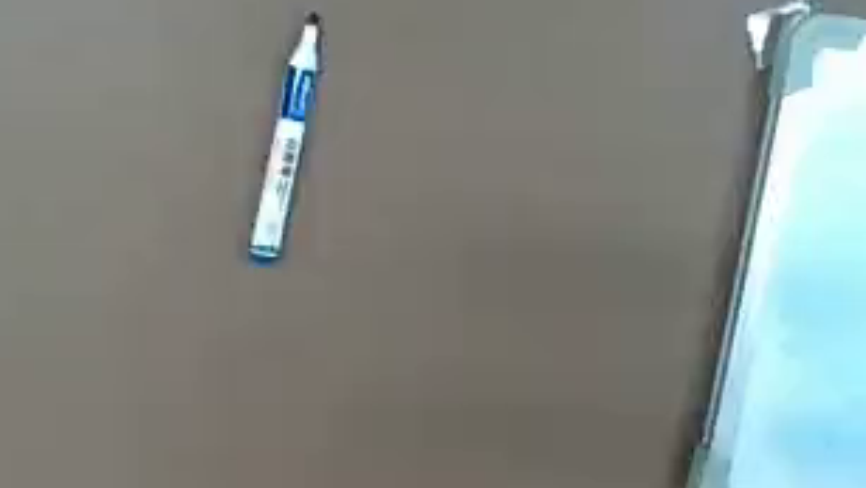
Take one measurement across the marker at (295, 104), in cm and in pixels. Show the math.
True span ≈ 13.5 cm
Opposite edges: (263, 259), (315, 14)
Span in pixels = √((315 − 263)² + (259 − 14)²) = 250 px
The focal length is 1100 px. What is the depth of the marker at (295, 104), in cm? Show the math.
Distance from the camera = focal length × true span ÷ span in pixels = 1100 × 13.5 ÷ 250 = 59.4 cm
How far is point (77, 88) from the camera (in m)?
0.593
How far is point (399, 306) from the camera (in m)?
0.625
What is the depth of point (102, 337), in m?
0.621
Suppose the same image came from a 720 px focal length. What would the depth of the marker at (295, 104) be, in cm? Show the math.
Distance from the camera = focal length × true span ÷ span in pixels = 720 × 13.5 ÷ 250 = 38.9 cm
